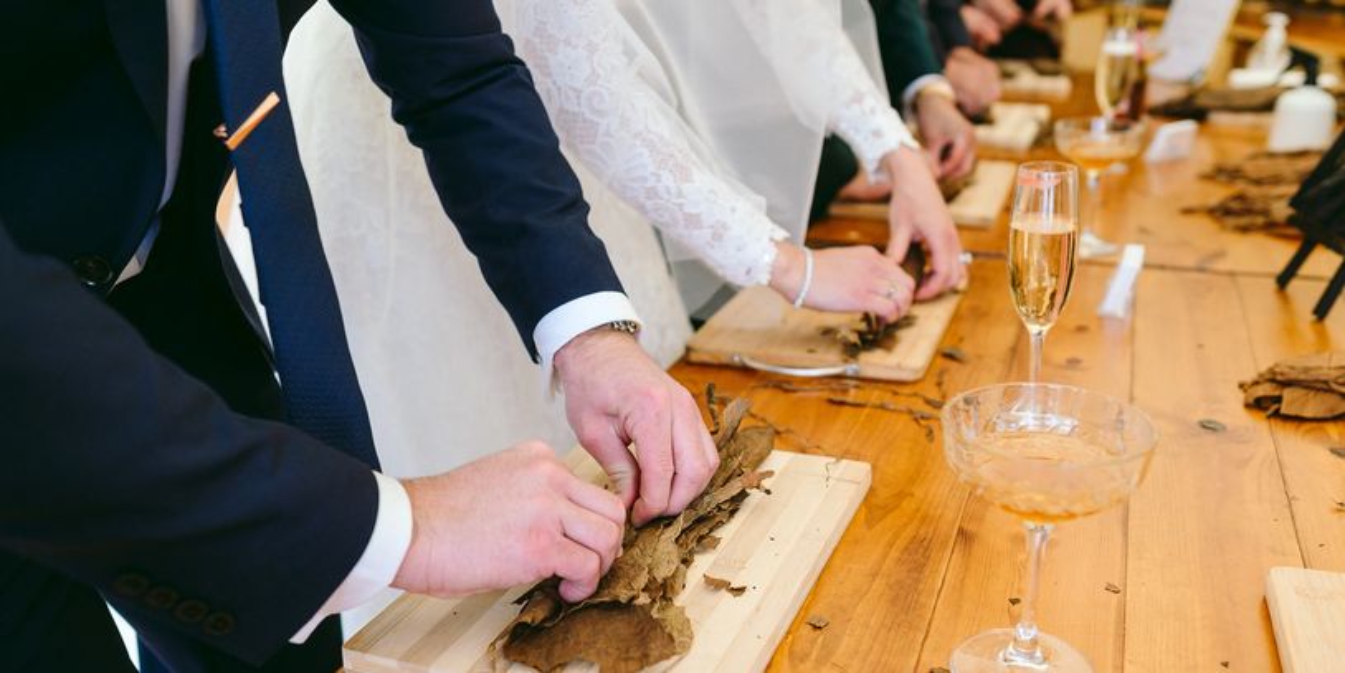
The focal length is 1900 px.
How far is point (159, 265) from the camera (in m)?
1.389
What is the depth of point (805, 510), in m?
1.315
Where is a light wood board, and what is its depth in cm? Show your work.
Pixel: (808, 343)
Edges: (696, 333), (941, 339)
Apparent span = √((941 - 696)² + (339 - 333)²) = 245 px
Actual span ≈ 21.6 cm
Depth = focal length × actual span / apparent span = 1900 × 21.6 / 245 = 167.5 cm
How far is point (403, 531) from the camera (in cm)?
112.0
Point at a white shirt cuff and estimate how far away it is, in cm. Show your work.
Pixel: (372, 556)
Edges: (298, 644), (405, 488)
Apparent span = √((405 - 298)² + (644 - 488)²) = 189 px
Actual span ≈ 11.1 cm
Depth = focal length × actual span / apparent span = 1900 × 11.1 / 189 = 111.6 cm
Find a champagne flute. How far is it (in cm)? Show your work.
Pixel: (1043, 247)
Edges: (1033, 381), (1048, 162)
Apparent span = √((1048 - 1033)² + (381 - 162)²) = 220 px
Actual span ≈ 16.8 cm
Depth = focal length × actual span / apparent span = 1900 × 16.8 / 220 = 145.1 cm
